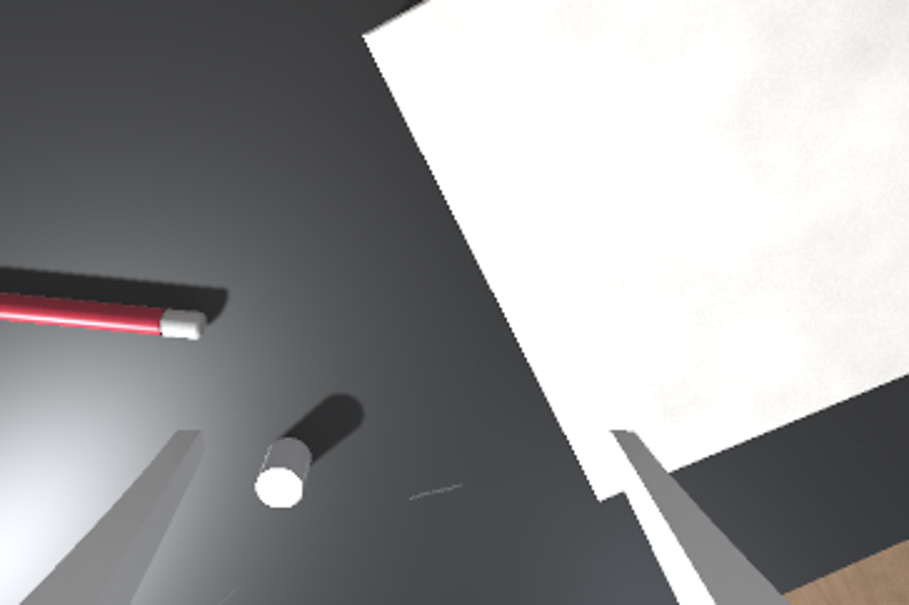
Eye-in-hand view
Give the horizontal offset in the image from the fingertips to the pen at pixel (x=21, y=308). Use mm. left by 142 mm
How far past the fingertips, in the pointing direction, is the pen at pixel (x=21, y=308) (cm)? 12.6 cm
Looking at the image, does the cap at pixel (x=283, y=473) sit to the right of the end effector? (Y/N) N
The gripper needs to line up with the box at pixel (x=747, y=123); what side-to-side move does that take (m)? right by 0.092 m
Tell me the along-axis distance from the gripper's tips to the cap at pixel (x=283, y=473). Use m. 0.115 m
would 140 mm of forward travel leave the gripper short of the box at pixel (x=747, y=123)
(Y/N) N
